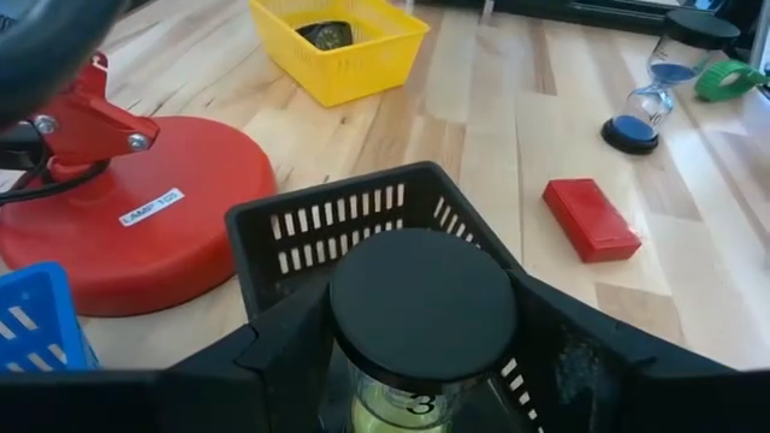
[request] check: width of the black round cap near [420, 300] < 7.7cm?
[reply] Yes
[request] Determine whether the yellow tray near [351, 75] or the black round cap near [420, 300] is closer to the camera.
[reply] The black round cap
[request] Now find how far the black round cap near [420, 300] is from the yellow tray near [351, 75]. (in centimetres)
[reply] Around 27.6cm
